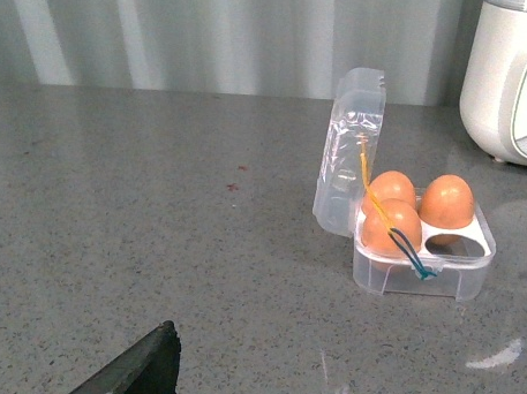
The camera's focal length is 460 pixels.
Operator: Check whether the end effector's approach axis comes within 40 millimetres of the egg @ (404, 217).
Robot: no
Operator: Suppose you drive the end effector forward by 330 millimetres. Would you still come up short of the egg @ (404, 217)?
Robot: no
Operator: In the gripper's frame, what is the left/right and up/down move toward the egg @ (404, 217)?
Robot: 45 millimetres to the right and 71 millimetres down
